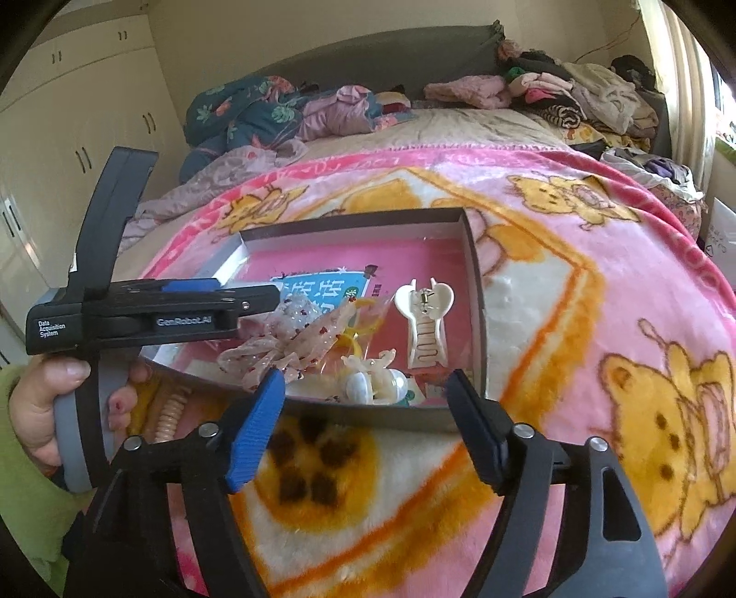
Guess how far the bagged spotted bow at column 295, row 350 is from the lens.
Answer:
17.4cm
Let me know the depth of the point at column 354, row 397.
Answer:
14.9cm
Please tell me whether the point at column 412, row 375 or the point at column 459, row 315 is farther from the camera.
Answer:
the point at column 459, row 315
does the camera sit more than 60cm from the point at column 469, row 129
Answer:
yes
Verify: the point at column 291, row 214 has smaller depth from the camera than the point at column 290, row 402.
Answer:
no
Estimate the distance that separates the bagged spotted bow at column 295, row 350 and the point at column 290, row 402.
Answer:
3.4cm
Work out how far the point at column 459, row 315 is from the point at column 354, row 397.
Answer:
11.6cm
